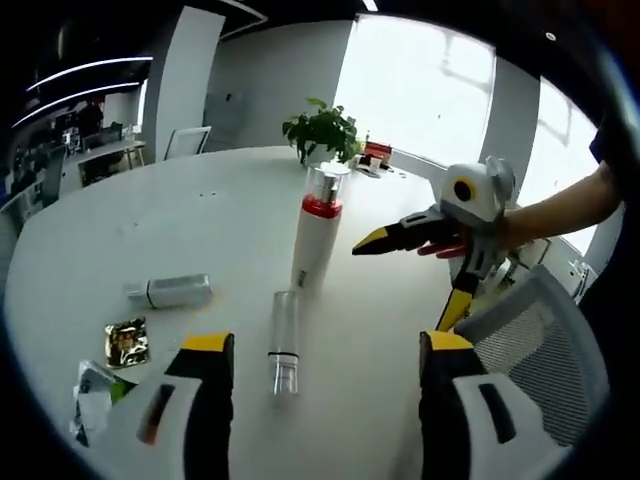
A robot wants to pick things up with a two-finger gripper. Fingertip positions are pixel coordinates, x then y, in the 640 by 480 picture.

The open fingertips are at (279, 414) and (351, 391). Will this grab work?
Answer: No

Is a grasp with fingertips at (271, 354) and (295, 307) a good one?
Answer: No

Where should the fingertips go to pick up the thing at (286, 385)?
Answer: [[259, 343], [307, 347]]

